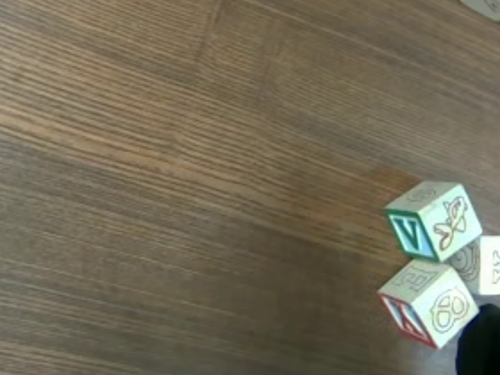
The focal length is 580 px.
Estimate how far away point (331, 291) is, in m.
0.298
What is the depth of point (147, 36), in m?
0.274
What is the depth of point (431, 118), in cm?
32.1
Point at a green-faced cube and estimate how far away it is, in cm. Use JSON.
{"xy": [433, 218], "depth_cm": 28.3}
